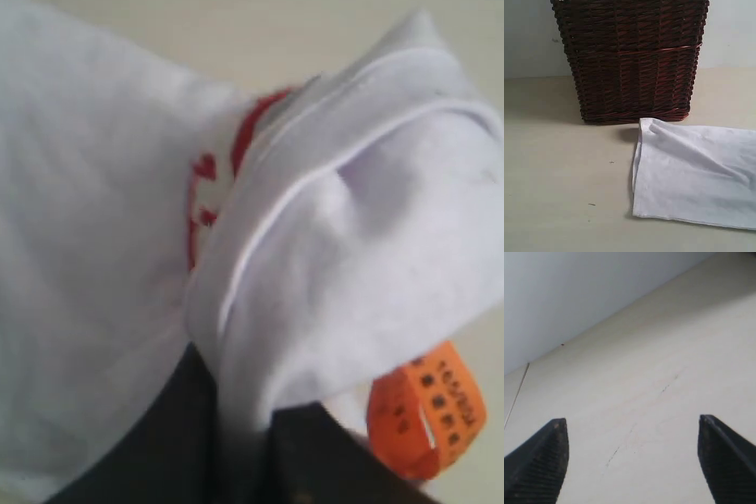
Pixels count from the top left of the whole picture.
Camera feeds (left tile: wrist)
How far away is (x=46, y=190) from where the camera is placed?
270mm

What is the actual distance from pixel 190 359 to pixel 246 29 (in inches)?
9.63

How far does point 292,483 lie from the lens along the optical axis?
2.68 inches

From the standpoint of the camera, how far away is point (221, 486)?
97 mm

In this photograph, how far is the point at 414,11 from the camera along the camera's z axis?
0.285 metres

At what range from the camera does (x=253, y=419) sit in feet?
0.292

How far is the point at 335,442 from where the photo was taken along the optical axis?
80mm

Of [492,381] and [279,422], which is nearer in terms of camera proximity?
[279,422]

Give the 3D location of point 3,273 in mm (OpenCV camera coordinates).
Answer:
(-121, 11, 260)

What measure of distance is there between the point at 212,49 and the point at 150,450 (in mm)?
268

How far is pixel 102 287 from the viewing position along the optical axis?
265 millimetres

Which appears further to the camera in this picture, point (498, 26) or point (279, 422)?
point (498, 26)

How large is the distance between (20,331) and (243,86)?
0.171m

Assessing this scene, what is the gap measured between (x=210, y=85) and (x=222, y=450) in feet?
0.772

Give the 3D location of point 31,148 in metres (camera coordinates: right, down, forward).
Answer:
(-0.114, -0.054, 0.274)

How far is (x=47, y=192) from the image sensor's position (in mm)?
270

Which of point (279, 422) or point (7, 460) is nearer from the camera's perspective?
point (279, 422)

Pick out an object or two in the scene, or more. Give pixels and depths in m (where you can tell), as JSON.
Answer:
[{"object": "white T-shirt", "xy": [26, 265], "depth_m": 0.262}, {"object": "orange neck tag", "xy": [429, 412]}]
